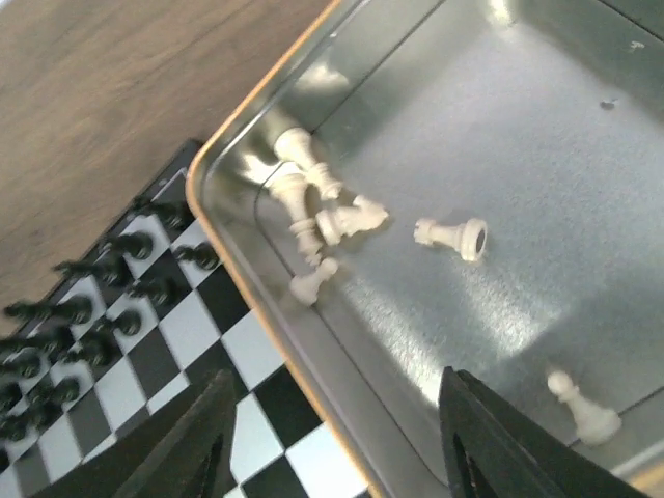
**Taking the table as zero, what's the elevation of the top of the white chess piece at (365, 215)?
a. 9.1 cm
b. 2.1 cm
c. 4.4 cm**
b

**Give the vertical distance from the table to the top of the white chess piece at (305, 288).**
1.9 cm.

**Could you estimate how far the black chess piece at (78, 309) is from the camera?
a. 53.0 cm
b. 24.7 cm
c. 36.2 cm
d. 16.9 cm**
b

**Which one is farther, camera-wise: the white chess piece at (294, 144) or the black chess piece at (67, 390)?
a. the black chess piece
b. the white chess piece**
a

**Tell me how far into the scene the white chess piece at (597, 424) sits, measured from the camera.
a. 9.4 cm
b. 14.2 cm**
b

